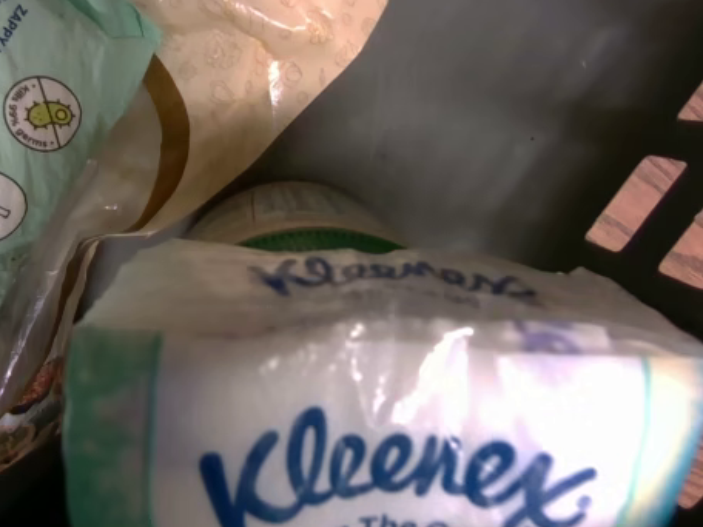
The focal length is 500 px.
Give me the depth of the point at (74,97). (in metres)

0.085

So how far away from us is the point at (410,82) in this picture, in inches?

5.4

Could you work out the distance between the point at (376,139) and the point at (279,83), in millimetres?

35

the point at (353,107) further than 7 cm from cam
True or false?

true

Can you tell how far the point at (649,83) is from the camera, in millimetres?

142

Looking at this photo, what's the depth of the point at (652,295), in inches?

4.6

